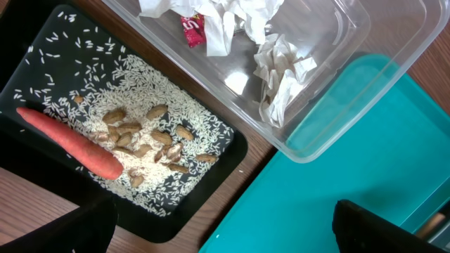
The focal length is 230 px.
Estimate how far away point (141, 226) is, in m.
0.305
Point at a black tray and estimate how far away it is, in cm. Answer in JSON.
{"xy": [31, 158], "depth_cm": 27.0}
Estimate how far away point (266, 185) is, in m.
0.337
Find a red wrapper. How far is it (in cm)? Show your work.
Location: (193, 23)
Opposite edges: (184, 32), (204, 28)
Size in pixels = √((204 − 184)² + (32 − 28)²) = 20 px
Actual size ≈ 2.0 cm
Distance from the camera = focal length × actual size ÷ size in pixels = 230 × 2.0 ÷ 20 = 23.0 cm
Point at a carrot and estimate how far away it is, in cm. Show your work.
Location: (95, 158)
Opposite edges: (17, 108), (120, 174)
Size in pixels = √((120 − 17)² + (174 − 108)²) = 122 px
Actual size ≈ 13.5 cm
Distance from the camera = focal length × actual size ÷ size in pixels = 230 × 13.5 ÷ 122 = 25.5 cm
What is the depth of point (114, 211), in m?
0.095
